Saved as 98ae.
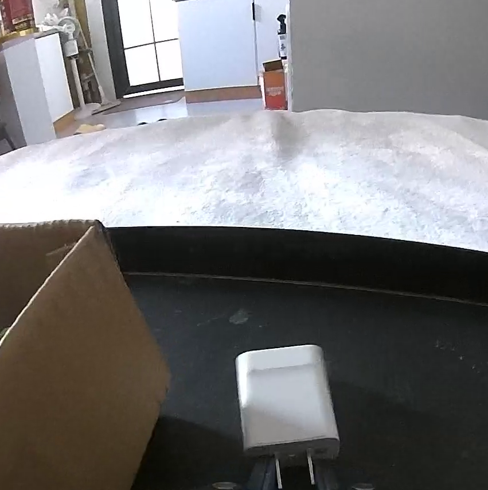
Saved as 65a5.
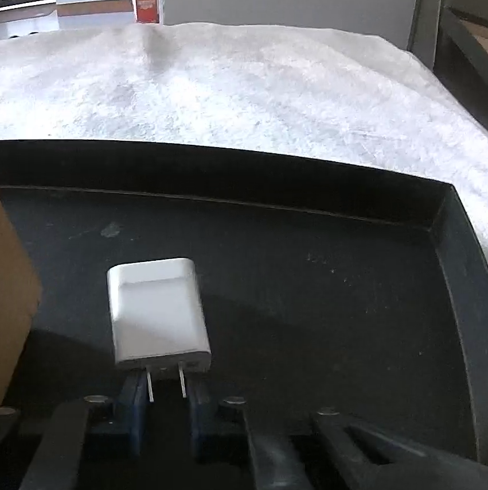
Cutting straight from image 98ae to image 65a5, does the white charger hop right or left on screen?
left
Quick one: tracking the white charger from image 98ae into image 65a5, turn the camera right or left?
left
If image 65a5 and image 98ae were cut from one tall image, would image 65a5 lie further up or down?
down
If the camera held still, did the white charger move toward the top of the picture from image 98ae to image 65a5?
yes
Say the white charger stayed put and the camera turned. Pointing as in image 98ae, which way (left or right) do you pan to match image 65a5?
right
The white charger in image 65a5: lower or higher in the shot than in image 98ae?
higher
